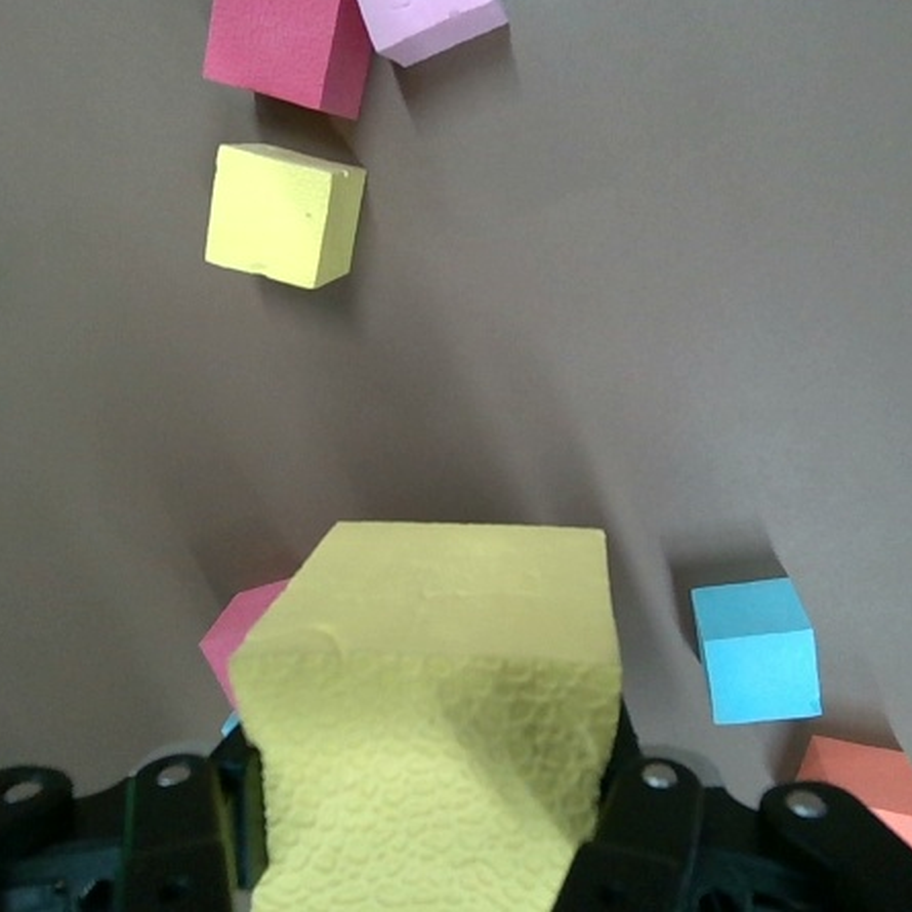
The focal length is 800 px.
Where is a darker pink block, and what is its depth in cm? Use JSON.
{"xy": [226, 626], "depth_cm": 49.7}
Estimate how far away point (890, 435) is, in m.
0.455
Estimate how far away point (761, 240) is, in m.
0.429
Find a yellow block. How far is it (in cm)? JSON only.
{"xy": [283, 205], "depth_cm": 39.0}
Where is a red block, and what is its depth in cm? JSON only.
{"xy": [882, 777], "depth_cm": 49.5}
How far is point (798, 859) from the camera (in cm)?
10.5
